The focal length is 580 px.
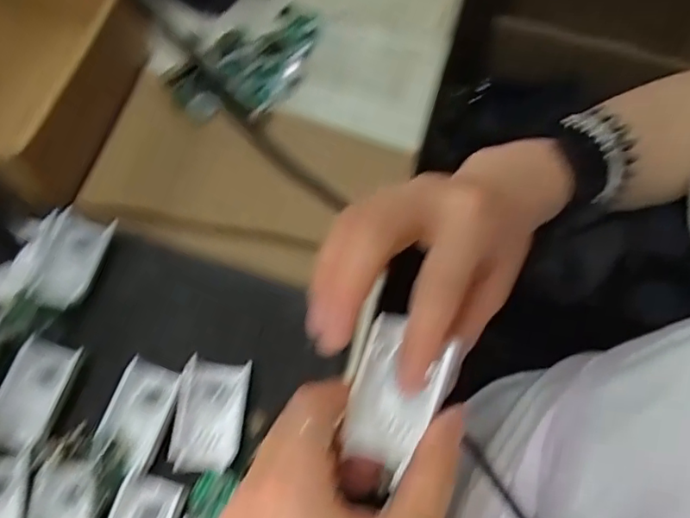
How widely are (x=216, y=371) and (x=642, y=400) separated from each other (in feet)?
0.744

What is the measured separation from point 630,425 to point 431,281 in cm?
11.1

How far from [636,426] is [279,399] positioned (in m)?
0.189

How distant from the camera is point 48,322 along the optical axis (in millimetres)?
351

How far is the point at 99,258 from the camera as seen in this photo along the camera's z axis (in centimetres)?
37.2

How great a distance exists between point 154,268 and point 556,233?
249 millimetres

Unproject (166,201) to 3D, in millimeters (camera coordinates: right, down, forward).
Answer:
(-128, -41, 416)

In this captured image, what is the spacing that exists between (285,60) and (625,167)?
0.266m

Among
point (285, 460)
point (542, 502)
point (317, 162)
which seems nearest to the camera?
point (285, 460)

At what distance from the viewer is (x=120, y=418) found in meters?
0.328

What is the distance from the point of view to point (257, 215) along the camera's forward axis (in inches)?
16.08

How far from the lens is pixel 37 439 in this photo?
1.055 feet

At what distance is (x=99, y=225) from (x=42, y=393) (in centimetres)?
11.7

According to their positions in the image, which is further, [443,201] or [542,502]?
[542,502]

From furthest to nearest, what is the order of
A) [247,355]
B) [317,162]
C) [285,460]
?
[317,162] → [247,355] → [285,460]

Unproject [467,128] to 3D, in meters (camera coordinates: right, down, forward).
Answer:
(0.168, -0.181, 0.816)

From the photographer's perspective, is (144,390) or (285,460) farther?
(144,390)

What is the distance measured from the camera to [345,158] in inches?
17.92

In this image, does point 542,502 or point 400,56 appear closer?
point 542,502

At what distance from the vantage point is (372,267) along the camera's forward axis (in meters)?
0.227

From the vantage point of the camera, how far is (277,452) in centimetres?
19.7

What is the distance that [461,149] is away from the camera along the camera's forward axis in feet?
2.403

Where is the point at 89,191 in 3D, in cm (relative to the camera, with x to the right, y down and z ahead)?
(-18.8, -5.0, 42.4)
